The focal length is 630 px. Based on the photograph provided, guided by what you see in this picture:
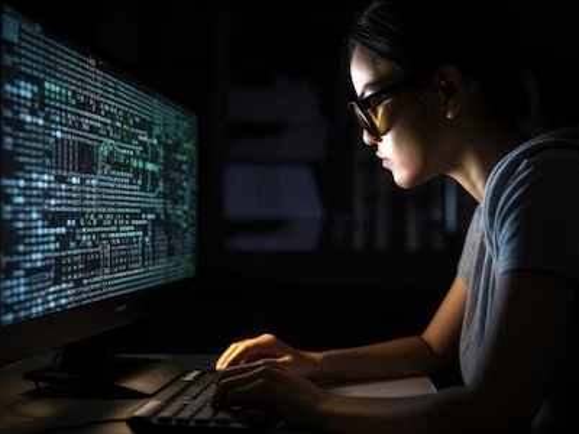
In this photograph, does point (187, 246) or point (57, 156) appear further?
point (187, 246)

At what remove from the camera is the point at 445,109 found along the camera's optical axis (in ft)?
3.24

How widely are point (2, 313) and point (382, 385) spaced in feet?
1.93

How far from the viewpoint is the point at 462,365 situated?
3.52 feet

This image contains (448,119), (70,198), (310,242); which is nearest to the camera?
(70,198)

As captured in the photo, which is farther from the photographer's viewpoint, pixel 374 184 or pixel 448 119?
pixel 374 184

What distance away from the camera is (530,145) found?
2.57 feet

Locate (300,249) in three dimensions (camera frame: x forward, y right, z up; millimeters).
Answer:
(1914, 34, -99)

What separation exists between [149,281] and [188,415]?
0.43 meters

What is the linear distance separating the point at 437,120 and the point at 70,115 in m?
0.55

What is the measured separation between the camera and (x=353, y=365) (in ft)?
3.47

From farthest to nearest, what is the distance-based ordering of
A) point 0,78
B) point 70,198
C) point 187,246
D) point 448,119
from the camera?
point 187,246 → point 448,119 → point 70,198 → point 0,78

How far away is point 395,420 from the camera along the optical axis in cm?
69

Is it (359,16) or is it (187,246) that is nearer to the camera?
(359,16)

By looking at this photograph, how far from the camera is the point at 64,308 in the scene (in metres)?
0.83

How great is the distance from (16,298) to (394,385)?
591mm

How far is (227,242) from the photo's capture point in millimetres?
1954

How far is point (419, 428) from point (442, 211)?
142 centimetres

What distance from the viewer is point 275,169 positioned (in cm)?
212

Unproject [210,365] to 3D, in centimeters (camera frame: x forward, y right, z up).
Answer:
(118, -15, -28)

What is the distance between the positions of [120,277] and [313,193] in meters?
1.21

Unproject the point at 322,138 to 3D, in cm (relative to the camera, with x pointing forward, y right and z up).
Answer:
(212, 11, 27)

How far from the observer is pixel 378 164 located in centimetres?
208
